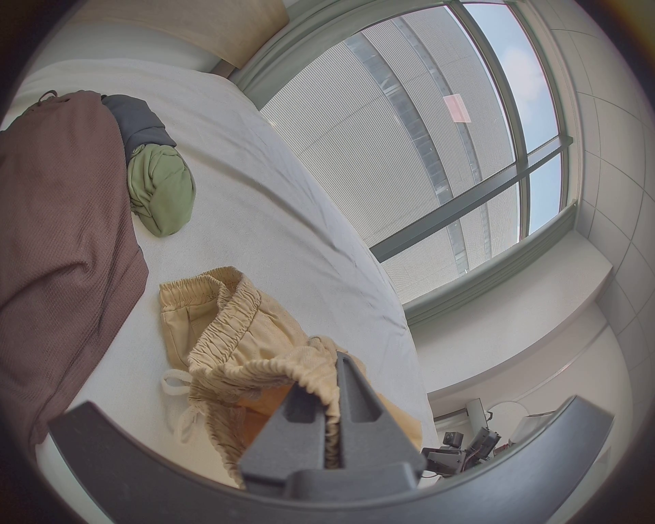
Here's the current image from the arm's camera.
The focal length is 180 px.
Q1. what is distance of the spot at column 431, row 370 to the camera
I need it in cm. Just the number.
A1. 150.4

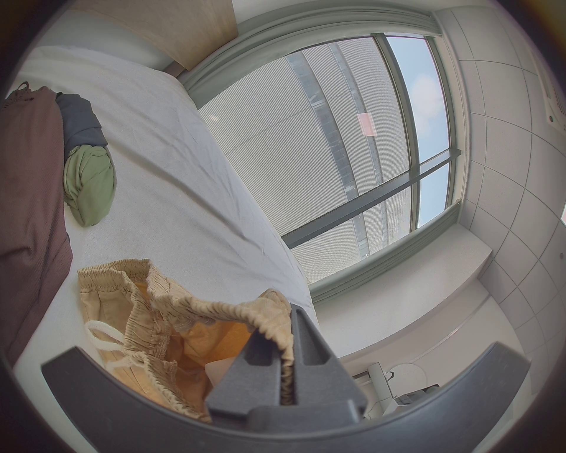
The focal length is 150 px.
Q2. what is distance of the spot at column 360, row 137 to the camera
I need it in cm. Just the number.
A2. 112.2

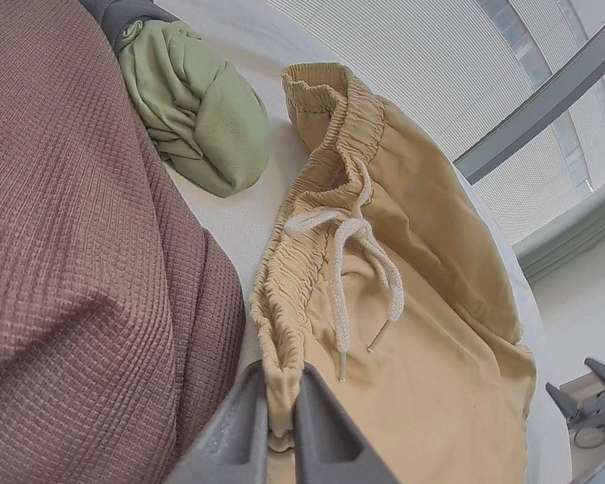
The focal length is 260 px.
Q3. what is distance of the spot at column 382, row 256 to the camera
I need it in cm. Just the number.
A3. 16.7

